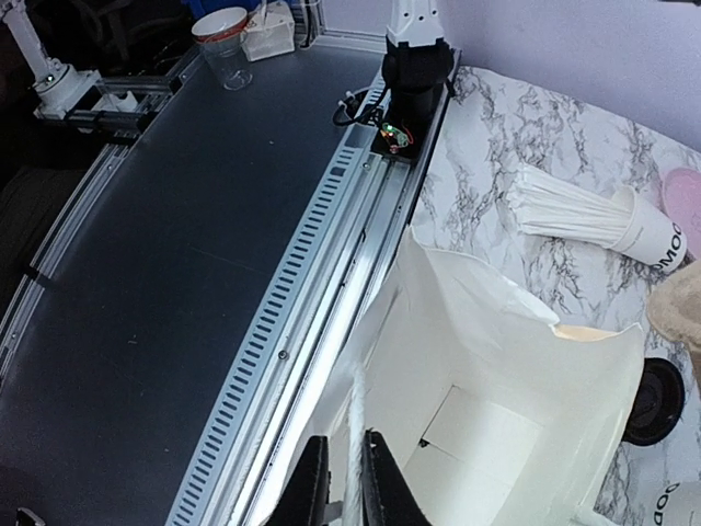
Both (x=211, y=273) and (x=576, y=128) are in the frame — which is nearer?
(x=211, y=273)

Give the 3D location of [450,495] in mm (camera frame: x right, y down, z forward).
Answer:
(110, 236, 319)

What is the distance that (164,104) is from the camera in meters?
0.635

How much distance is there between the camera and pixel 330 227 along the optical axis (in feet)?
1.557

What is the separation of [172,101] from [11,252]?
45.8cm

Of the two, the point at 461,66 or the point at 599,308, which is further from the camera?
the point at 461,66

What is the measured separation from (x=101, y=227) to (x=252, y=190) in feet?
0.865

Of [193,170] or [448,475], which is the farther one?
[193,170]

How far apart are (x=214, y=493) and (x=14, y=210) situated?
0.744 m

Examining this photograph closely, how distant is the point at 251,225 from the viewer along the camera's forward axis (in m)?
0.488

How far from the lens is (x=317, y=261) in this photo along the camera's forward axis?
45.5 cm

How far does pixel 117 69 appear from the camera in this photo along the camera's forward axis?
5.423 ft

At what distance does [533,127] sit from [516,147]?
0.064 meters

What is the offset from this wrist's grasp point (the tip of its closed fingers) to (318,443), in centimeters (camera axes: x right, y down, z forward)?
(-0.7, -0.7, -0.9)

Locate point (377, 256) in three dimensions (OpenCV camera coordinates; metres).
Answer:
(0.043, -0.004, 0.451)

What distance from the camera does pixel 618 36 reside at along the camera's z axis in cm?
44.3

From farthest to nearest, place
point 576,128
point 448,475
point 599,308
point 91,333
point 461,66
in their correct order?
1. point 461,66
2. point 576,128
3. point 91,333
4. point 599,308
5. point 448,475

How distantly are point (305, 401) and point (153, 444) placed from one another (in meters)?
0.194

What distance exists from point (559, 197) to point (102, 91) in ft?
3.027

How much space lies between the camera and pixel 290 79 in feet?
2.035

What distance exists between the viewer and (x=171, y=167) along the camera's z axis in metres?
0.555

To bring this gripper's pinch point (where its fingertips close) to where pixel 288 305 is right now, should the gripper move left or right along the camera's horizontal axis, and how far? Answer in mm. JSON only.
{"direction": "left", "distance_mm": 63}

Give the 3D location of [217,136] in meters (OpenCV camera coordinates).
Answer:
(-0.203, -0.202, 0.572)

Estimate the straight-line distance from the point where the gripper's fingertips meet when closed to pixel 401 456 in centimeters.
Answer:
27.4

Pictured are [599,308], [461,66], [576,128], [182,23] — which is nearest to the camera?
[599,308]

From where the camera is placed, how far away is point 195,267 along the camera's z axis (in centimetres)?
46.8

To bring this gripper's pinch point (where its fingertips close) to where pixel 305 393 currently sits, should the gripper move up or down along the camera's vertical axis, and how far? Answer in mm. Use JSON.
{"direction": "down", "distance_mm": 90}
